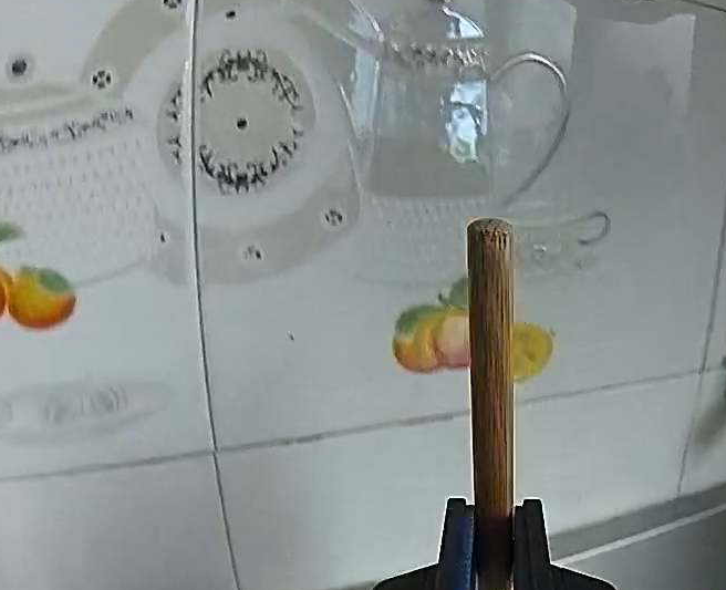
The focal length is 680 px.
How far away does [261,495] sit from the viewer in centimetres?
36.3

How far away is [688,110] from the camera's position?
0.374 meters

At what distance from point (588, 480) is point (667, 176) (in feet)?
0.691

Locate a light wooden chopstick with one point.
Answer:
(493, 350)

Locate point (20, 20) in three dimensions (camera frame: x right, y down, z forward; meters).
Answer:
(-0.159, -0.123, 0.262)

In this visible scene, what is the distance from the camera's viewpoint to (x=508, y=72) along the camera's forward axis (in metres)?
0.337

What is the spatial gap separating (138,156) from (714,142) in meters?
0.339

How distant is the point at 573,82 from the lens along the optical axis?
349 millimetres

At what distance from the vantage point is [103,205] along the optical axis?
0.978ft

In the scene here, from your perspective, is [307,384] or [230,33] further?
[307,384]

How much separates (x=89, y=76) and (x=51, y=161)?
0.133 feet

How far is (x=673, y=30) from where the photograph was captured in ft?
1.167

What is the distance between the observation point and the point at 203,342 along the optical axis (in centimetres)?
33.0

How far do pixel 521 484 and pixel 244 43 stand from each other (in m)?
0.308

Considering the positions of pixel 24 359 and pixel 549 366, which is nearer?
pixel 24 359

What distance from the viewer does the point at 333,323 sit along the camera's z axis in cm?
34.8

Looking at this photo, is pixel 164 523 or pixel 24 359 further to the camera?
pixel 164 523

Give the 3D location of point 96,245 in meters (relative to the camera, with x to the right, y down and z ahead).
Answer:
(-0.125, -0.024, 0.302)
